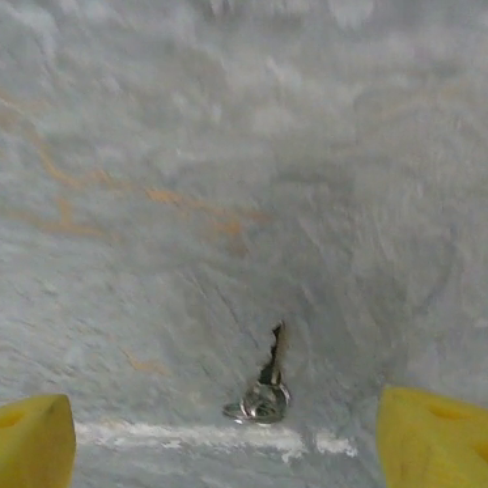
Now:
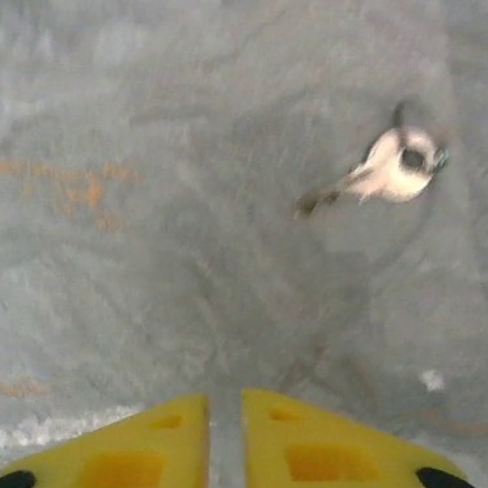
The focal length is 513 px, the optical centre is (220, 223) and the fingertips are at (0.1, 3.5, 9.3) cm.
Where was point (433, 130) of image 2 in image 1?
out of view
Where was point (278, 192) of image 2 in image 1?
[374, 248]
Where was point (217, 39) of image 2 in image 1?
[345, 129]
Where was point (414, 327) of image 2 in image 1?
[465, 368]
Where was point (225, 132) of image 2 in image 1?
[340, 197]
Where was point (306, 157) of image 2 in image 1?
[400, 225]
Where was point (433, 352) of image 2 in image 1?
[479, 391]
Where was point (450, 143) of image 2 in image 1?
out of view
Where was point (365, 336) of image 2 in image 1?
[424, 369]
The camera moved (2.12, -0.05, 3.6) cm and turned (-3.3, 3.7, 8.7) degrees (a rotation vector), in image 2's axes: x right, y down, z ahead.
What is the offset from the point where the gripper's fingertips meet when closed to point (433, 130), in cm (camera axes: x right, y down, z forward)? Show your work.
Same point in image 1: out of view, so can't triangulate
Depth by eye ~ 10.4 cm
Right of the camera = (x - centre x) * depth / focal length = (433 - 220) * 10.4 / 513 = 4.3 cm
Down from the camera = (y - centre y) * depth / focal length = (130 - 223) * 10.4 / 513 = -1.9 cm
Offset = (right, down, depth) - fingertips = (4.3, -1.9, 10.4) - (0.1, 3.5, 9.3) = (4.2, -5.4, 1.1) cm
Between the fingers? no
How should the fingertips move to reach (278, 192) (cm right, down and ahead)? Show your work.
Same point in image 1: (374, 248)
Lens distortion: small
Without the rotation = (374, 248) rotated by (3.3, -3.7, -8.7) degrees = (338, 198)
Disparity in x = 338 - 278 = 60 px
Pixels from centre = 338 - 220 = 118 px
Depth = (focal length * move right - pixels from centre * move ahead) / disparity = (513 * 2.12 - 118 * 3.6) / 60 = (1087.56 - 424.8) / 60 = 662.76 / 60 = 11.0 cm
Right of the camera = (x - centre x) * depth / focal length = (278 - 220) * 11.0 / 513 = 1.2 cm
Down from the camera = (y - centre y) * depth / focal length = (192 - 223) * 11.0 / 513 = -0.7 cm
Offset = (right, down, depth) - fingertips = (1.2, -0.7, 11.0) - (0.1, 3.5, 9.3) = (1.1, -4.2, 1.7) cm
Between the fingers? no
